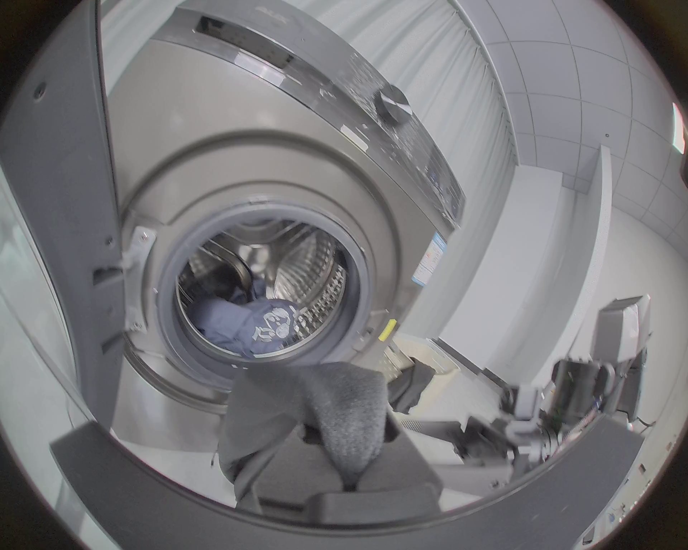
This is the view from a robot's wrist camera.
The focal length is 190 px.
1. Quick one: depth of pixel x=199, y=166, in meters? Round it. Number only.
0.14
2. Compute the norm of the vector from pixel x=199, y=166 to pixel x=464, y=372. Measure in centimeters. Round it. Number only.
246
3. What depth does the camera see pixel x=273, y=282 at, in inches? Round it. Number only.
21
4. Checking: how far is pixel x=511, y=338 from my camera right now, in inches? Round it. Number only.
67
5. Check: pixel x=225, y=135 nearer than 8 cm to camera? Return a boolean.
false
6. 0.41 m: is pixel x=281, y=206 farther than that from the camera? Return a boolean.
false
